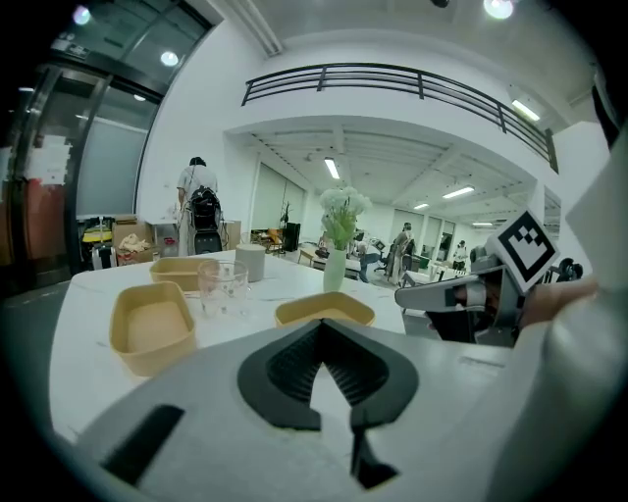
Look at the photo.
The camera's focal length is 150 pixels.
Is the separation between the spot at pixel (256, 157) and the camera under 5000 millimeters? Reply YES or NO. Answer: YES.
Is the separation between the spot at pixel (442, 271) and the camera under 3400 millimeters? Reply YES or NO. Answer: YES.
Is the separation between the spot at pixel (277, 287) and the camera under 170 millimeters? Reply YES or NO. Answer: NO.
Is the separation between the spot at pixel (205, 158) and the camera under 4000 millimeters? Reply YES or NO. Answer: YES.
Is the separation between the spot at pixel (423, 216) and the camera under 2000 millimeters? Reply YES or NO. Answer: NO.
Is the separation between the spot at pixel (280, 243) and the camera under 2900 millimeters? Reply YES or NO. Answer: NO.
